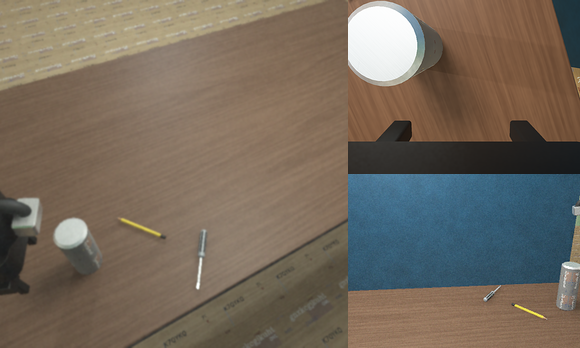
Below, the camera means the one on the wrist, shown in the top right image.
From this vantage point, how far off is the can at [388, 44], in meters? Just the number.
0.124

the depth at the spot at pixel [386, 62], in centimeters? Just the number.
12.6

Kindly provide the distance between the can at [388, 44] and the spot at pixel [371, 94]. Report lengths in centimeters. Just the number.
16.5

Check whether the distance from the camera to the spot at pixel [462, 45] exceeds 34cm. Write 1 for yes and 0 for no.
0

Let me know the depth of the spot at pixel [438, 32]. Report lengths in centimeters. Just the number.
25.3

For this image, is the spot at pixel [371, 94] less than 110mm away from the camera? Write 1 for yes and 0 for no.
0

